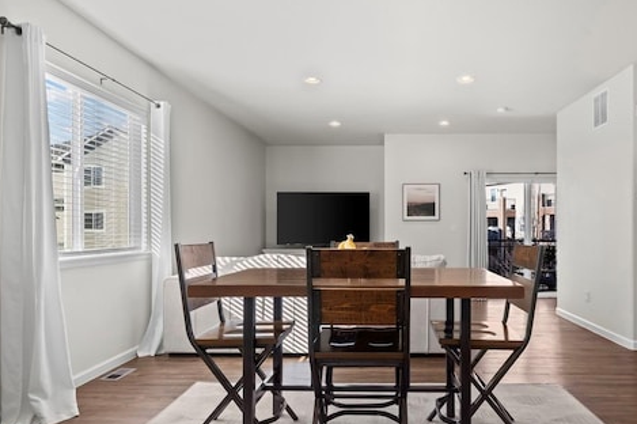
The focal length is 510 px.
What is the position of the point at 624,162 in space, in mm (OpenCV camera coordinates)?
(2886, -469, 4650)

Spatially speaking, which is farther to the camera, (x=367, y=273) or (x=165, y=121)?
(x=165, y=121)

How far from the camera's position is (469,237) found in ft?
25.6

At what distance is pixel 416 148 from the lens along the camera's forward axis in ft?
26.3

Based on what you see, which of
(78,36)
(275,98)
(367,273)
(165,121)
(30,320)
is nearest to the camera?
(367,273)

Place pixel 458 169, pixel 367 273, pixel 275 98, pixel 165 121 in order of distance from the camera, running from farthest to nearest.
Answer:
1. pixel 458 169
2. pixel 275 98
3. pixel 165 121
4. pixel 367 273

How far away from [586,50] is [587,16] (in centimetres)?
78

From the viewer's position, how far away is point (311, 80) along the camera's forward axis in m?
5.09

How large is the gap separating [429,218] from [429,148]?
109 cm

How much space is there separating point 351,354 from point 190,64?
3441 millimetres

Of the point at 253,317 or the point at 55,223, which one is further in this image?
the point at 55,223

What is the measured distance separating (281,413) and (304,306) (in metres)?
1.63

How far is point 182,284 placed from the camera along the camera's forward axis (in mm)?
2346

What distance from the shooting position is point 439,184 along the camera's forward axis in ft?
26.1

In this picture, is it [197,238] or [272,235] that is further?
[272,235]

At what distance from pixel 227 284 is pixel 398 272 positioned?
0.76 meters

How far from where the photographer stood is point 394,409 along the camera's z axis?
9.56ft

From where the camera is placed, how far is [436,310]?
13.7 feet

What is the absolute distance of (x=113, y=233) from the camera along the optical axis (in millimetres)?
4203

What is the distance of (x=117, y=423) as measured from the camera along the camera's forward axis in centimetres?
287

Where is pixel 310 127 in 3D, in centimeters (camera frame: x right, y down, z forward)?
(-11, -123, 751)

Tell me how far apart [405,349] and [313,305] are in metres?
0.44

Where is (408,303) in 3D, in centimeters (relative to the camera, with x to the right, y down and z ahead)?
(36, 37, 202)
